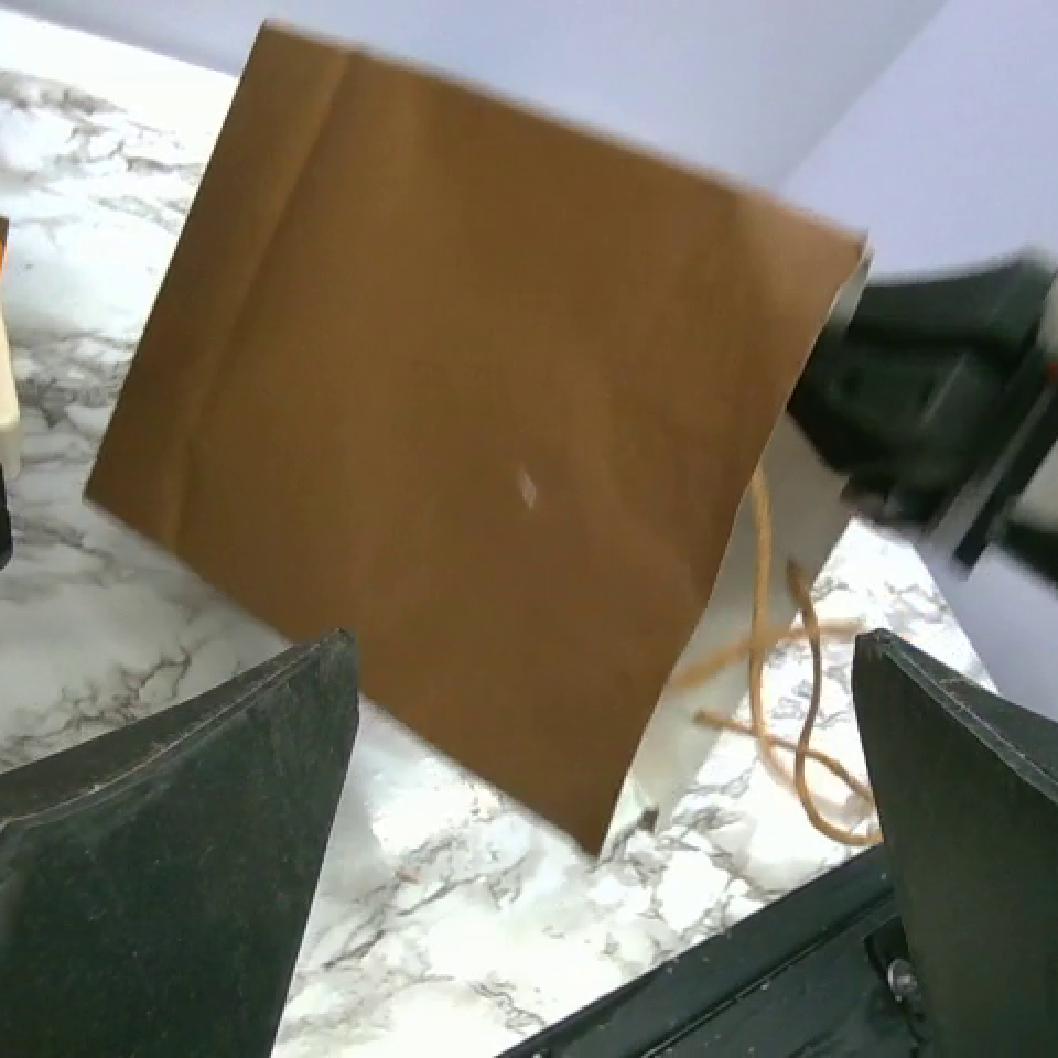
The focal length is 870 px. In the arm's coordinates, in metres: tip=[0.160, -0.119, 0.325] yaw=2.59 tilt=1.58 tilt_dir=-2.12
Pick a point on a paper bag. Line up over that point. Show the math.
Paper bag: at (472, 353)
Where the gripper would land: (192, 1000)
Error right in the image ≈ -0.013 m (as if seen from straight overhead; perspective puts the point's pixel right of the landing spot)
Error up in the image ≈ 0.146 m
Image right, in the arm's axes = (cos(yaw), sin(yaw)) = (cos(2.59), sin(2.59)) = (-0.852, 0.524)
Image up, in the arm's axes = (-sin(yaw), cos(yaw)) = (-0.524, -0.852)
Move = error right × image right + error up × image up = -0.013 × (-0.852, 0.524) + 0.146 × (-0.524, -0.852) = (-0.065, -0.131) m
Target = tip + move = (0.160, -0.119) + (-0.065, -0.131) = (0.095, -0.250) m
Length of the move = √((-0.065)² + (-0.131)²) = 0.146 m
Already lined up (within 0.02 m)? 0.146 ≥ 0.02, so no
